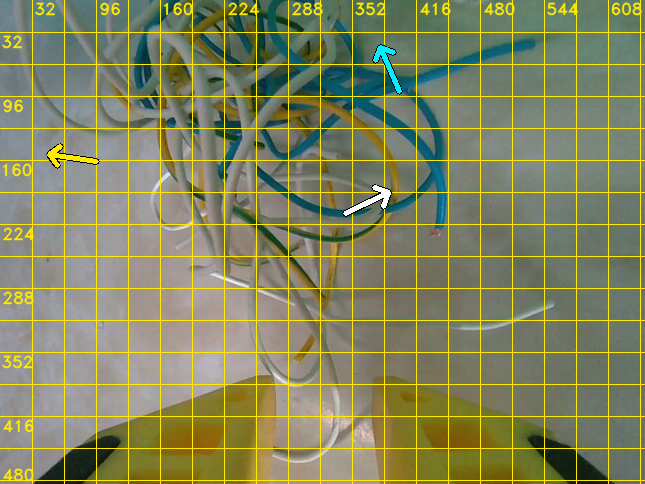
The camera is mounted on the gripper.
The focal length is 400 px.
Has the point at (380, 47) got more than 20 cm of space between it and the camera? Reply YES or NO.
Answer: NO
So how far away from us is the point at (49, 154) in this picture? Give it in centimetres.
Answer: 20.5
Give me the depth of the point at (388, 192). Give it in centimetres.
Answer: 10.7
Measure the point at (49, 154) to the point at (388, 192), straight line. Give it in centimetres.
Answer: 19.1
